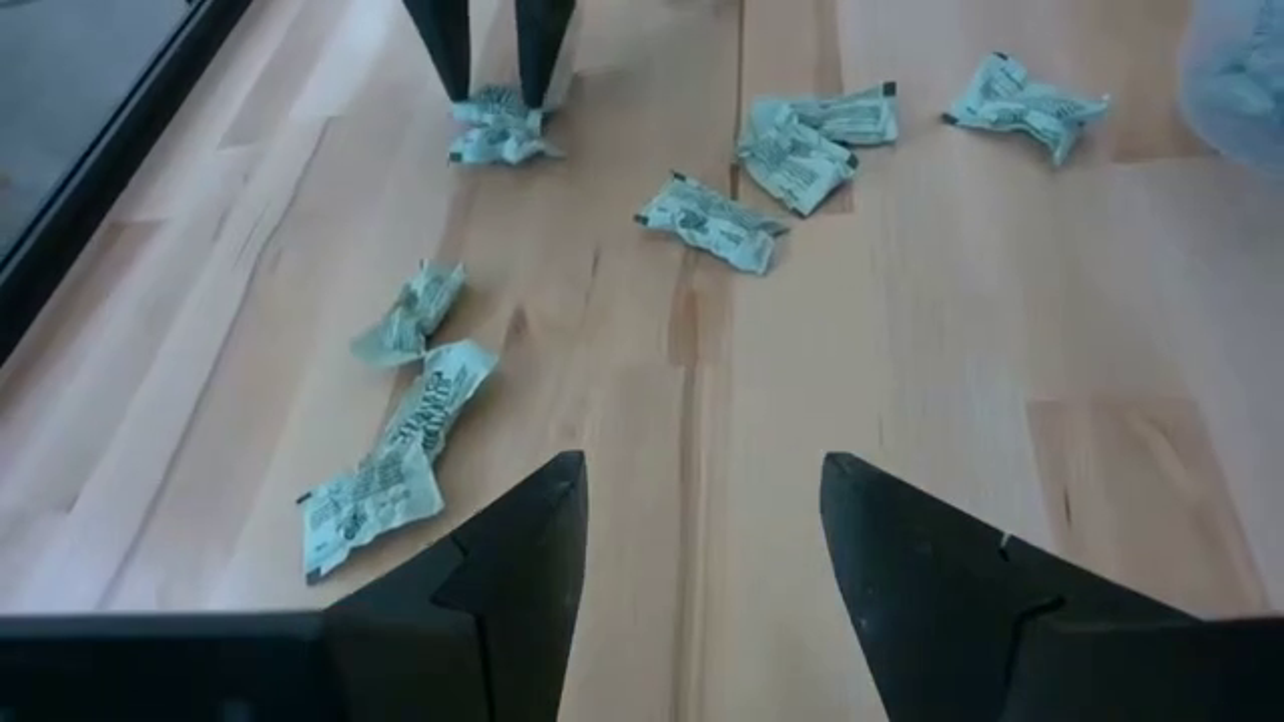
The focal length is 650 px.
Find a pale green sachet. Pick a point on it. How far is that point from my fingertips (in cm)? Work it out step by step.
Where the fingertips would meet: pixel (707, 480), depth ≈ 11.0 cm
Pale green sachet: pixel (390, 343), depth ≈ 24.8 cm
Ahead = object depth - fingertip depth = 24.8 - 11.0 = 13.8 cm
Right of the fingertips ≈ -10.8 cm
Down from the fingertips ≈ -2.8 cm
Distance = √(ahead² + right² + down²) = √(13.8² + (-10.8)² + (-2.8)²) = 17.7 cm
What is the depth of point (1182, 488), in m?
0.170
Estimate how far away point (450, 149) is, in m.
0.303
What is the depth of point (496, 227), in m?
0.282
